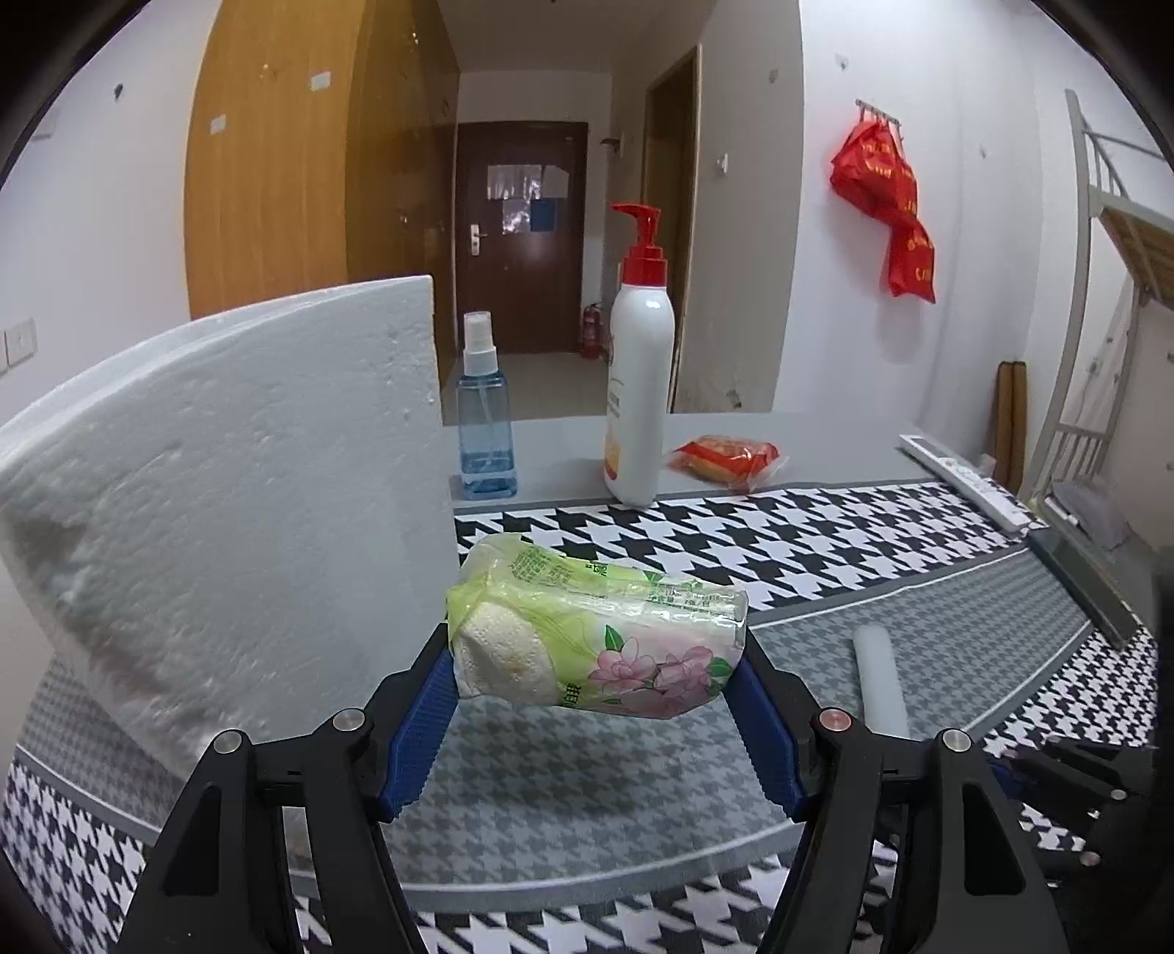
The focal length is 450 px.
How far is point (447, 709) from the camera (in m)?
0.097
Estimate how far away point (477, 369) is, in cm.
27.6
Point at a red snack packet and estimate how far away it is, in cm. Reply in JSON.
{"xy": [726, 456], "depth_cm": 34.2}
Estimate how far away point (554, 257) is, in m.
3.260
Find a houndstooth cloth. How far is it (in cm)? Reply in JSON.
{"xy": [587, 792], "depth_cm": 14.7}
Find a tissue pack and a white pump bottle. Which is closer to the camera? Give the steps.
Tissue pack: at (599, 630), depth: about 10.2 cm
White pump bottle: at (638, 382), depth: about 26.7 cm
Comparison: 10.2 < 26.7
Closer: tissue pack
